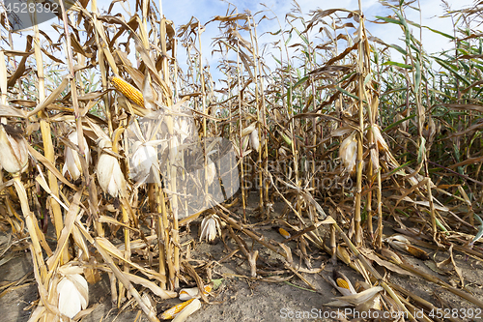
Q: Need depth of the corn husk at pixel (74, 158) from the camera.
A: About 1210 mm from the camera.
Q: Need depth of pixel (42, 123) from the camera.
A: About 1110 mm from the camera.
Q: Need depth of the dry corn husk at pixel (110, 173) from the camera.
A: About 1128 mm from the camera.
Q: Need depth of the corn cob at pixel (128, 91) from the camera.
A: About 1076 mm from the camera.
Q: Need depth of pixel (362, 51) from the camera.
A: About 1324 mm from the camera.
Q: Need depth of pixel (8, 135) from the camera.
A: About 985 mm from the camera.
